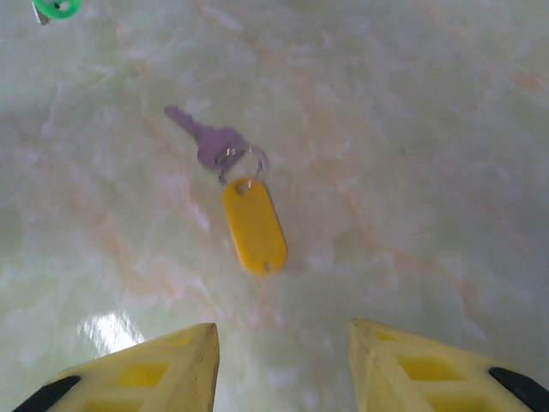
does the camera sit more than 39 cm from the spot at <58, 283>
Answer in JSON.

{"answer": false}

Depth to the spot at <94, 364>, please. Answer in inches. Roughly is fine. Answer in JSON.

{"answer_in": 3}

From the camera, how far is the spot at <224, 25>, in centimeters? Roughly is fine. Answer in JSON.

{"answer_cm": 20}

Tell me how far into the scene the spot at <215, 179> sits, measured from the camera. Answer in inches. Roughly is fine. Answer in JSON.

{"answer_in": 7}

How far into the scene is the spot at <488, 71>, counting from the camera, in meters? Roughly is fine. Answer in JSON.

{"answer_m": 0.18}

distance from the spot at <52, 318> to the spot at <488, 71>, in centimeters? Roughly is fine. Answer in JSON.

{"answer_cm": 26}

